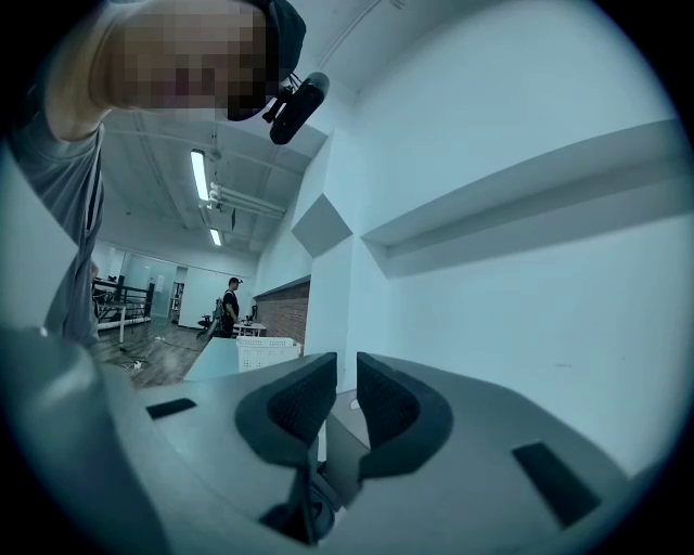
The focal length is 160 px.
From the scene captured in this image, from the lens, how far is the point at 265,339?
35.24 inches

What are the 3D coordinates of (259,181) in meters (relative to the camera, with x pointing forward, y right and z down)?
(2.442, -1.520, -1.638)

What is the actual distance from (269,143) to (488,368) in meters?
2.718

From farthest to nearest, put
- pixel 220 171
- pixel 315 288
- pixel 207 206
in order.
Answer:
pixel 207 206, pixel 220 171, pixel 315 288

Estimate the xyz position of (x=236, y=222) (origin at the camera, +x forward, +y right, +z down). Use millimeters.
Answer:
(3360, -2596, -1238)

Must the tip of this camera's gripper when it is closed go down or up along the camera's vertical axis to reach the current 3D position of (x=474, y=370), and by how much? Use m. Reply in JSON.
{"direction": "down", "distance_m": 0.212}

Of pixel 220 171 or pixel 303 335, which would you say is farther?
pixel 220 171

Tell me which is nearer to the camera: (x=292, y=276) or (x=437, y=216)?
(x=437, y=216)

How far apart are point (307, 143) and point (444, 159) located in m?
0.828

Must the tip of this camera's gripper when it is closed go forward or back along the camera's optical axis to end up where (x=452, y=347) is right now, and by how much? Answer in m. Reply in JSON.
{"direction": "forward", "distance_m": 0.311}

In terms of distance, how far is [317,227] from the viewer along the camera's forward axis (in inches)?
28.91

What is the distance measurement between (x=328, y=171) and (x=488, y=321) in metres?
0.769

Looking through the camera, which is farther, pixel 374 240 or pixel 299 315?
pixel 299 315

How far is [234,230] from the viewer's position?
3.680m

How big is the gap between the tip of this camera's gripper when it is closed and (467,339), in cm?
47.1

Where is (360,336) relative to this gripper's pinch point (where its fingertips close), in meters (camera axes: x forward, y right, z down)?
(0.458, 0.057, 0.169)

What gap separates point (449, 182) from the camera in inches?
13.95

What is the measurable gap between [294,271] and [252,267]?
3995 mm

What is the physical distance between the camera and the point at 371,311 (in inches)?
24.12

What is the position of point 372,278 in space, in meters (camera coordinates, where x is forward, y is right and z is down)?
(0.644, 0.103, 0.013)

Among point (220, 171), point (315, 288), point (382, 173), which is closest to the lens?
point (382, 173)

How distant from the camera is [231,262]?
4.293m

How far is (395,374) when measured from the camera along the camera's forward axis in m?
0.075

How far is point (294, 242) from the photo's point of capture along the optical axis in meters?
1.621

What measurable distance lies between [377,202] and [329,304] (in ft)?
1.492

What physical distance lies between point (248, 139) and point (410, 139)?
2200 millimetres

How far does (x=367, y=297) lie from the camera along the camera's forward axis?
2.006 ft
